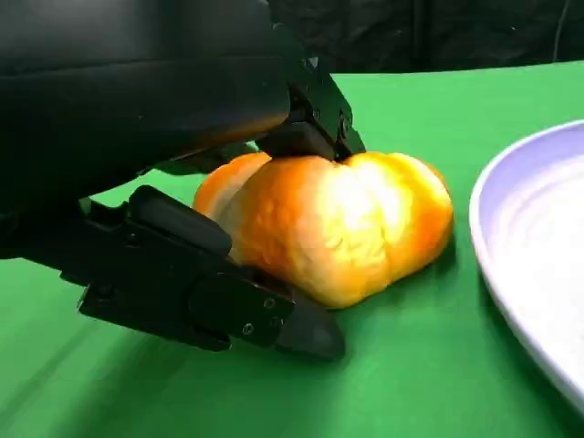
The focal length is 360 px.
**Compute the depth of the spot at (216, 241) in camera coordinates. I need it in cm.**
Approx. 9.0 cm

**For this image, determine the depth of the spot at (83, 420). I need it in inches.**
Approx. 4.3 in

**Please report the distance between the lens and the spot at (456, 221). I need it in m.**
Approx. 0.161 m

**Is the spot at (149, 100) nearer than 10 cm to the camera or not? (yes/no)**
Yes

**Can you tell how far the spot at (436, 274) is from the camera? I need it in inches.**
Approx. 5.3 in

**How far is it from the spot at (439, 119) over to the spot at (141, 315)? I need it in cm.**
Approx. 24.7 cm

